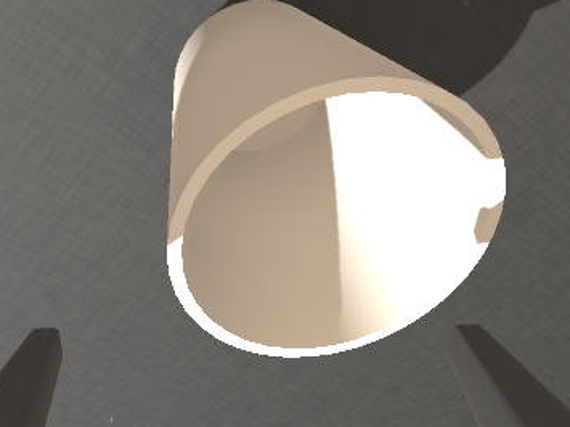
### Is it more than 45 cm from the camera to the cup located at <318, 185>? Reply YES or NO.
NO

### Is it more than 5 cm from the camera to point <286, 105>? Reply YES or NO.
YES

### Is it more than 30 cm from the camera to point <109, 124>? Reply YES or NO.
NO

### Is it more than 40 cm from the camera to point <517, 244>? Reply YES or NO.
NO

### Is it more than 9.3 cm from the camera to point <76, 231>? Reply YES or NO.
YES

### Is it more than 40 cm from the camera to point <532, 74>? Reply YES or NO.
NO

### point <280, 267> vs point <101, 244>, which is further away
point <101, 244>

